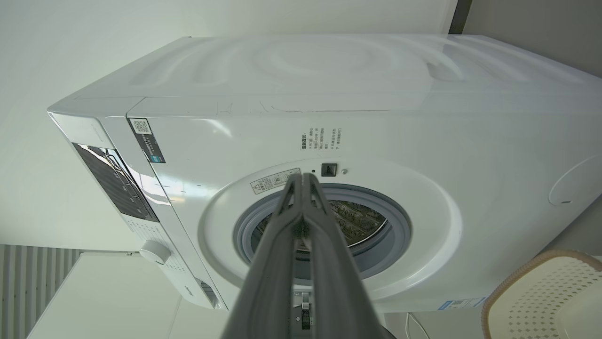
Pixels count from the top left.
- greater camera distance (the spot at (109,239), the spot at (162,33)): spot at (109,239)
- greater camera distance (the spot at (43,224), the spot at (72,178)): spot at (43,224)
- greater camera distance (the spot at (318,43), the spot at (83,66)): spot at (83,66)
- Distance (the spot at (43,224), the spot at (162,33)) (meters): 1.328
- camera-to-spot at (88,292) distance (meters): 1.171
